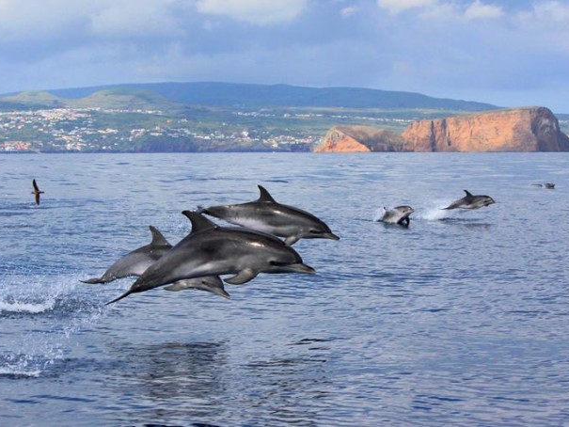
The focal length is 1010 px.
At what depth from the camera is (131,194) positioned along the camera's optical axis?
79.1 metres

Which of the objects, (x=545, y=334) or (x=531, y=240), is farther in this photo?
(x=531, y=240)

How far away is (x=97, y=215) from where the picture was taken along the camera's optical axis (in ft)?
182

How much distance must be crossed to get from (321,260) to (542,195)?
4827 cm

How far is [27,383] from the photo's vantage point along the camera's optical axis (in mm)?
17862

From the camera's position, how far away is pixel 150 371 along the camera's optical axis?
18.4 m

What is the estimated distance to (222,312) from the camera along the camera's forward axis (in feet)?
79.8

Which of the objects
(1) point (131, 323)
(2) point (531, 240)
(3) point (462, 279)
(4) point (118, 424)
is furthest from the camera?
(2) point (531, 240)

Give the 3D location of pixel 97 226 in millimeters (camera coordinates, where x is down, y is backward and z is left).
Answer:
(610, -48755, 8997)

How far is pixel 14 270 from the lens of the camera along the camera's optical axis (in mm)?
32751

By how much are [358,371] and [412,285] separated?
1073cm

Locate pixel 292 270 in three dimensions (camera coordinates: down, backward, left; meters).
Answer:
(0.75, -13.39, -0.10)

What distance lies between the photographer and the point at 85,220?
172 feet

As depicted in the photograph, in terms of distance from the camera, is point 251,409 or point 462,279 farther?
point 462,279

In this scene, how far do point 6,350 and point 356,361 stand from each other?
23.5 feet

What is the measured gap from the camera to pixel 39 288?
2867 cm

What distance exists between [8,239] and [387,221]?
1840cm

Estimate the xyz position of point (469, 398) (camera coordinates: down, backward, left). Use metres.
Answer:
(3.02, -16.50, -3.03)

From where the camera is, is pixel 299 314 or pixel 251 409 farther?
pixel 299 314

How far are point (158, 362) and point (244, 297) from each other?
25.0 ft

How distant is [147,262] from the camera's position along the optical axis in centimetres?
1898

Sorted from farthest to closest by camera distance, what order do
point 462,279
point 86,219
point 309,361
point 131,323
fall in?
1. point 86,219
2. point 462,279
3. point 131,323
4. point 309,361

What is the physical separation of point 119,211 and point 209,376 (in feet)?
139
